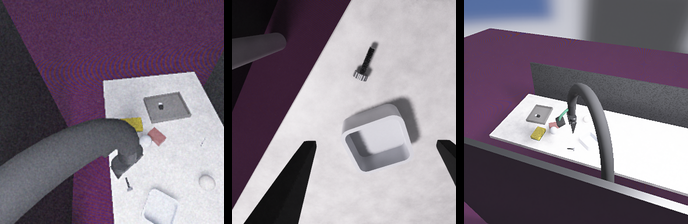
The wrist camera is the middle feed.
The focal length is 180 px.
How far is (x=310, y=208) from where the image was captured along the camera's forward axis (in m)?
0.461

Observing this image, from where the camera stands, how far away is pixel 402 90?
30.4 centimetres

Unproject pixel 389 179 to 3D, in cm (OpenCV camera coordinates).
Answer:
(10.7, 16.0, 40.6)

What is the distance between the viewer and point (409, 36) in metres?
0.265

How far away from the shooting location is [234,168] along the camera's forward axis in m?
1.441

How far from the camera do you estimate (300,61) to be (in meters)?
1.036

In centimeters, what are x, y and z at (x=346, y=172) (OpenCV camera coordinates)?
(0.5, 13.7, 39.9)

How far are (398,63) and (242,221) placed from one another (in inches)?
22.11

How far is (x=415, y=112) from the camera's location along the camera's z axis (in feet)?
1.061

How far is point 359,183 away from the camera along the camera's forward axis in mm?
414

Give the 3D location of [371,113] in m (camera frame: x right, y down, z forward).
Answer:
(0.050, 0.002, 0.310)

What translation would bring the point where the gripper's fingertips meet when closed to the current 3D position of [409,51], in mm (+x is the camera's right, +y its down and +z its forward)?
(87, -114, 182)

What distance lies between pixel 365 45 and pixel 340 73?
60mm

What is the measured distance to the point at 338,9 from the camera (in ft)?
2.972

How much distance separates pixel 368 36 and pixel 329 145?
221mm

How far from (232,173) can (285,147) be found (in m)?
1.403

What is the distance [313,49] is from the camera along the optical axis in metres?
1.000

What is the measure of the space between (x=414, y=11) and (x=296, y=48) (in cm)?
86.3

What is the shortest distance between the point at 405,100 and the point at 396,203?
0.945ft
